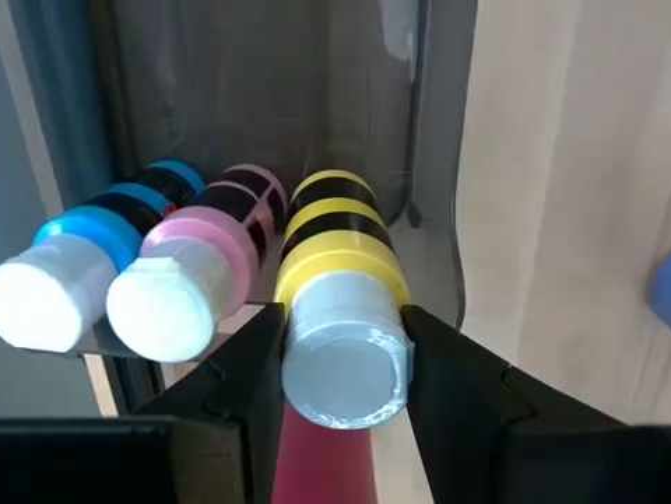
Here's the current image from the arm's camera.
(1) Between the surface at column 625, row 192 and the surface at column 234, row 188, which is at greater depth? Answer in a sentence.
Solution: Checking the surface at column 625, row 192 against the surface at column 234, row 188, the farther from the camera turns out to be the surface at column 625, row 192.
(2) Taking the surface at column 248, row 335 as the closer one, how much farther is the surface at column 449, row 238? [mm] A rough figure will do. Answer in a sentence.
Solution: Relative to the camera, the surface at column 449, row 238 is deeper than the surface at column 248, row 335 by 112 mm.
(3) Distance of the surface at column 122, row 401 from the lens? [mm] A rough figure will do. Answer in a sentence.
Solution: In this image, the depth of the surface at column 122, row 401 is roughly 229 mm.
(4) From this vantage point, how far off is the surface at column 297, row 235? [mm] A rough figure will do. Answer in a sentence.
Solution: In camera coordinates, the surface at column 297, row 235 has a depth of 120 mm.
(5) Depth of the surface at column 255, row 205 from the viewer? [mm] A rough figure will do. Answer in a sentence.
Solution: The surface at column 255, row 205 has a depth from the camera of 148 mm.
